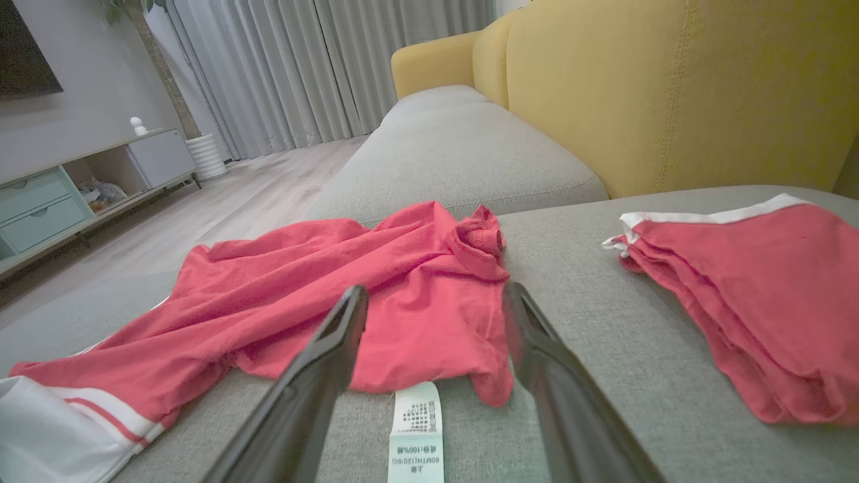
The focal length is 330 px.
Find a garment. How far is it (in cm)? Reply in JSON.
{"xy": [755, 263], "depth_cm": 18.0}
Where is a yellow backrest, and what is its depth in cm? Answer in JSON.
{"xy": [693, 92], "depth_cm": 40.6}
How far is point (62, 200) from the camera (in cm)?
165.3
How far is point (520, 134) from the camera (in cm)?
75.9
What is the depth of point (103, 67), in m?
2.253
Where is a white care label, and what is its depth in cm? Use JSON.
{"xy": [416, 455], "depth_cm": 15.4}
